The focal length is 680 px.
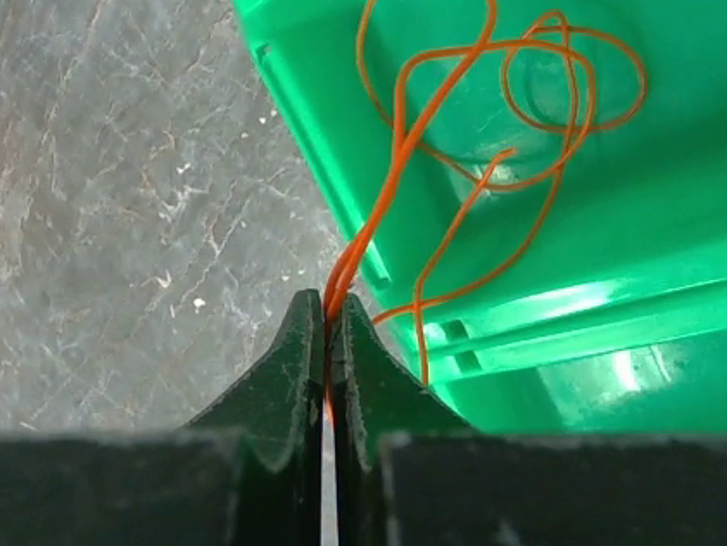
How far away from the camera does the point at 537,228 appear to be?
0.229 meters

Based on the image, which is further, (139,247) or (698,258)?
(139,247)

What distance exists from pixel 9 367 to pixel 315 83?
0.381 meters

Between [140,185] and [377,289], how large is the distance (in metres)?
0.167

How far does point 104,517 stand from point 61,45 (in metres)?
0.356

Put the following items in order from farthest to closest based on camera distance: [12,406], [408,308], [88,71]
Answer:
[12,406]
[88,71]
[408,308]

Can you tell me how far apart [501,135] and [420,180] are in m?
0.035

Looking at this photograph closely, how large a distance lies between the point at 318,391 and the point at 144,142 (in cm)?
27.2

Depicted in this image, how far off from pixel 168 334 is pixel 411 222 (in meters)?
0.195

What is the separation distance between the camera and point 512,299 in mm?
184

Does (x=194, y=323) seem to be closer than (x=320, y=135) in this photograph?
No

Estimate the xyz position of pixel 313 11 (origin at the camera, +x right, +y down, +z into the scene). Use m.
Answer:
(-0.017, -0.087, 0.218)

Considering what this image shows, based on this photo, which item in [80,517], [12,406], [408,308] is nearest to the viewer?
[80,517]

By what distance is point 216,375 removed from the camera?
38.3cm

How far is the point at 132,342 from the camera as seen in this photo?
1.336 ft

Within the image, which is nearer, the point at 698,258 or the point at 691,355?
the point at 698,258

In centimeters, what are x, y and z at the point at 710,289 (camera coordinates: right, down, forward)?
(8.0, 0.4, 15.9)

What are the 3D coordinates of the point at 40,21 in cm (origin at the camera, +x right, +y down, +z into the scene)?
(-16.6, -12.9, 33.1)

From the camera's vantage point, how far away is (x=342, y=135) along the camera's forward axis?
23.7cm

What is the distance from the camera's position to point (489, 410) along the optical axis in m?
0.264

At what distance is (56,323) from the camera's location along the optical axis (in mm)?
438

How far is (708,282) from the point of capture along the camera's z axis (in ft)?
0.520

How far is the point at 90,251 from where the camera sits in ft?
1.280
